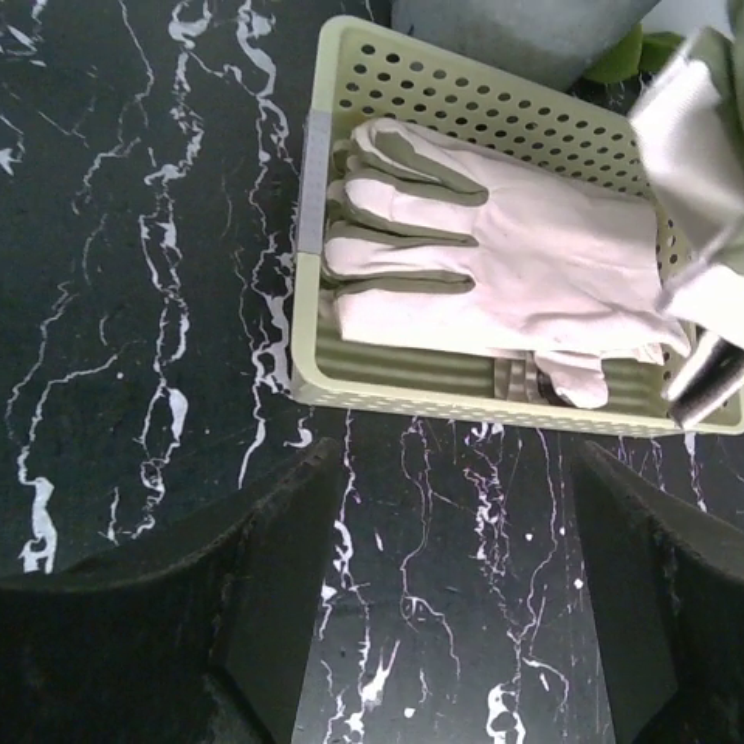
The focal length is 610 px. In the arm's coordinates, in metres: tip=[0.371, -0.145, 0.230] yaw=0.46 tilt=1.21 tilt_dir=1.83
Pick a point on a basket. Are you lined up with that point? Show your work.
Basket: pixel (374, 70)
Going straight down, the gripper lands at: (276, 510)
Gap right in the picture ≈ 0.021 m
Gap up in the picture ≈ 0.252 m
Picture right, in the arm's axes = (cos(yaw), sin(yaw)) = (cos(0.46), sin(0.46)) = (0.896, 0.444)
Picture up, in the arm's axes = (-sin(yaw), cos(yaw)) = (-0.444, 0.896)
Move = gap right · picture right + gap up · picture up = 0.021 · (0.896, 0.444) + 0.252 · (-0.444, 0.896) = (-0.093, 0.235) m
Goal = tip + move = (0.371, -0.145) + (-0.093, 0.235) = (0.278, 0.090) m
Distance to move = √((-0.093)² + 0.235²) = 0.253 m
Lined up (within 0.02 m)? 0.253 ≥ 0.02, so no
